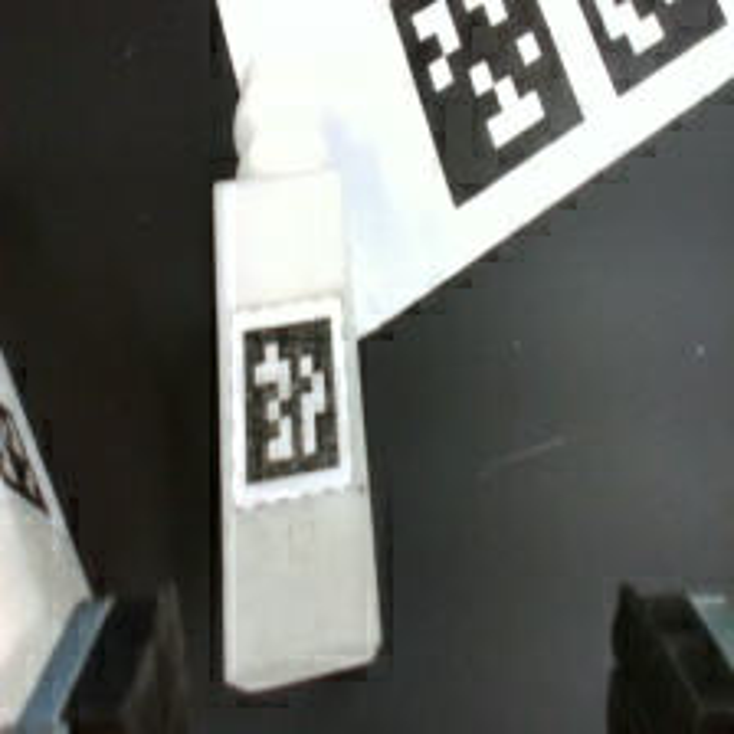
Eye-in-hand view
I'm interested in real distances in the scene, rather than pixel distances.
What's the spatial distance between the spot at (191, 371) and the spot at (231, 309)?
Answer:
~3.3 cm.
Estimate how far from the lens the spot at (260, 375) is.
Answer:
~11.0 cm.
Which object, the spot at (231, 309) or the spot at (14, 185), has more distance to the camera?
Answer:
The spot at (14, 185).
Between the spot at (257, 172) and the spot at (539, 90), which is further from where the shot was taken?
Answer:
The spot at (539, 90).
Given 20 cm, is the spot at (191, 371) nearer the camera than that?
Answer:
Yep.
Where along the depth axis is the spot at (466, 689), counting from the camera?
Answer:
~12.6 cm.
